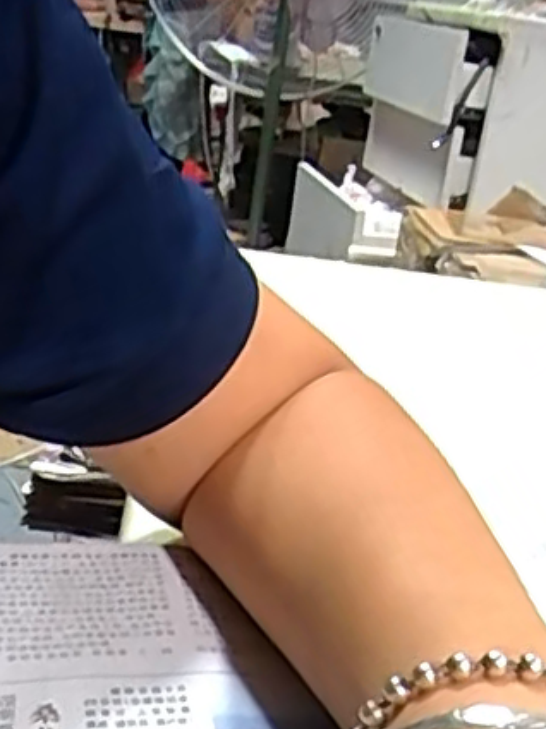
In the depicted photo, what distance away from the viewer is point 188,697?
251 millimetres

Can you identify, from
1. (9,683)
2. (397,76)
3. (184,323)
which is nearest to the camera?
(9,683)

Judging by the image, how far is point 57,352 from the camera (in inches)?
10.11

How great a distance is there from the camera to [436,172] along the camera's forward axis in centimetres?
155.0

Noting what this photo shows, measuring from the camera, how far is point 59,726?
0.772ft

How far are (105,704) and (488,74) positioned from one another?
141.4 cm

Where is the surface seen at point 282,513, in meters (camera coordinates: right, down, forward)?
(0.003, 0.040, 0.262)

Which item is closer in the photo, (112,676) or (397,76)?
(112,676)

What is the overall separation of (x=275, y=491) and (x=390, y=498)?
3.7 centimetres

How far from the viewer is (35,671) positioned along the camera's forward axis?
0.840 feet

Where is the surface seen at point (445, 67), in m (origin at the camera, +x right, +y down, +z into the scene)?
(0.257, -0.440, 1.501)

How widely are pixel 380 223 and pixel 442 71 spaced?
0.807 ft

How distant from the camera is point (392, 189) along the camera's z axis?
1.750m

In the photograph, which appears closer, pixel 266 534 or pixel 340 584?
pixel 340 584

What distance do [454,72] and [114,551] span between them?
1300 mm

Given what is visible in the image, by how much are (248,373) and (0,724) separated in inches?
4.82

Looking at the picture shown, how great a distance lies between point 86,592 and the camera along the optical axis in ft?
0.963

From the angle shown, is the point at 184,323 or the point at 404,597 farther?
the point at 184,323

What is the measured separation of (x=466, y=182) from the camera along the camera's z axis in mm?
1535

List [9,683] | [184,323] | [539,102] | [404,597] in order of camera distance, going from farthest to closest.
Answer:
[539,102], [184,323], [9,683], [404,597]

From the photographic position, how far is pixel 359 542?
0.768ft

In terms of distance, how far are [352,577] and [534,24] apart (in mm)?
1451

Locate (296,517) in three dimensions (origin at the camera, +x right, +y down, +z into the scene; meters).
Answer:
(0.006, 0.040, 0.257)
